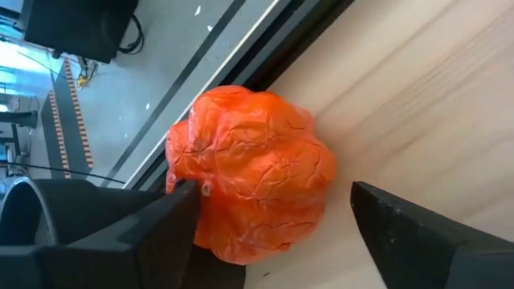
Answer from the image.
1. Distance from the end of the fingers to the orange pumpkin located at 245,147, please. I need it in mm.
~27 millimetres
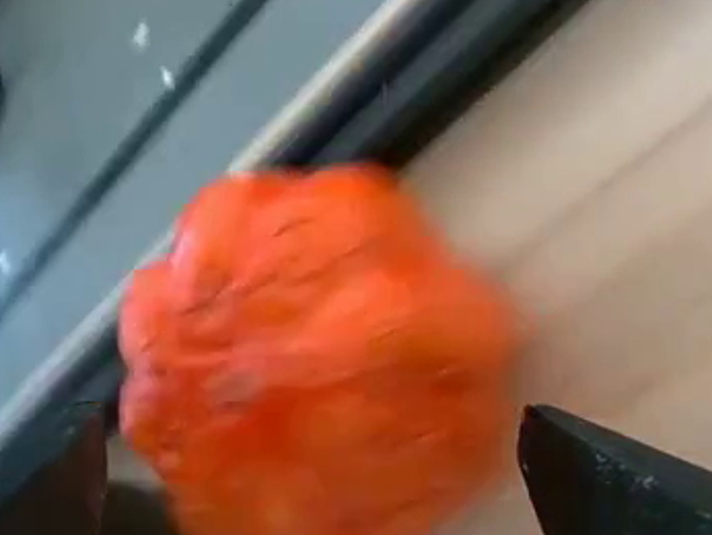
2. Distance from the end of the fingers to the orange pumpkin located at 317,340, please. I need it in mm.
~15 millimetres
